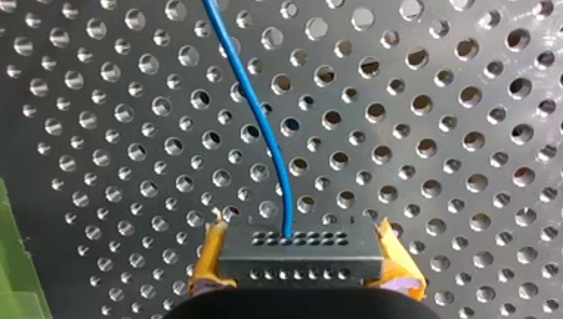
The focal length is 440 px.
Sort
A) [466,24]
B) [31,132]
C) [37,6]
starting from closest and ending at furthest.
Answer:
[466,24] < [37,6] < [31,132]

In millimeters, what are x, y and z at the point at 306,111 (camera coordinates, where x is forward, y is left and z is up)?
(207, -12, 22)

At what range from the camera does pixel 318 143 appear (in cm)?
21.7

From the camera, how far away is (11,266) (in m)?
0.27

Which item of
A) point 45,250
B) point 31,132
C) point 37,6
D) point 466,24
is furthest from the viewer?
point 45,250

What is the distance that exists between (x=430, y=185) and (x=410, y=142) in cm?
2.6

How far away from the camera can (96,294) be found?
26.1 centimetres

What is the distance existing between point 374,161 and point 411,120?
0.083ft

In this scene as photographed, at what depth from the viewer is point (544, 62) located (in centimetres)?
18.8

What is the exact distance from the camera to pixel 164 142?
224mm

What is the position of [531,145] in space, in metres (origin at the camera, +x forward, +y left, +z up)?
(0.195, -0.110, 0.006)

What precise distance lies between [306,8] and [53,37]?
121mm

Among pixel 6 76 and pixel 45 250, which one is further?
pixel 45 250

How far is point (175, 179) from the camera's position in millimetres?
229

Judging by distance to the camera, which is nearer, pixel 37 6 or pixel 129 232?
pixel 37 6

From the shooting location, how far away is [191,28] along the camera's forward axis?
0.20 metres

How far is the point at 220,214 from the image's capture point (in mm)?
231

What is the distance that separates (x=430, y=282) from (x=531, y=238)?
0.170 ft

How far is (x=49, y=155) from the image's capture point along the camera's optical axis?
9.33 inches

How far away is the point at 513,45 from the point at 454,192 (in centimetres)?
6.9

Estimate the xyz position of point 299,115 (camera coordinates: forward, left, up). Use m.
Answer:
(0.208, -0.008, 0.020)

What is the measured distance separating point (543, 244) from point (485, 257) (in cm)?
2.6

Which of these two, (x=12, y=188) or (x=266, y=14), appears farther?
(x=12, y=188)
